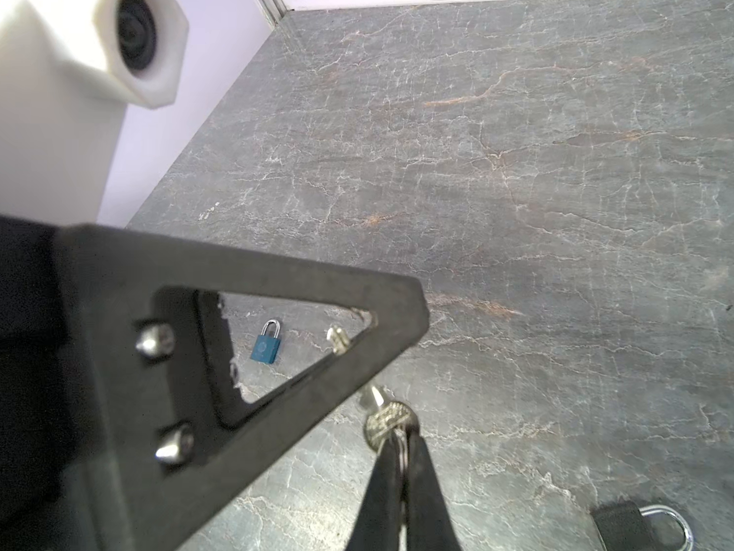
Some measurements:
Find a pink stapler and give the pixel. pink stapler not found
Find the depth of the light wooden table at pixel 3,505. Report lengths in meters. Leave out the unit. light wooden table not visible
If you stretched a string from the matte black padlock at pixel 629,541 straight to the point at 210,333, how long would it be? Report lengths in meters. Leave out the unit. 0.260
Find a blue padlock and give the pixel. 265,348
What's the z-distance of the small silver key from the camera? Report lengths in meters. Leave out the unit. 0.096
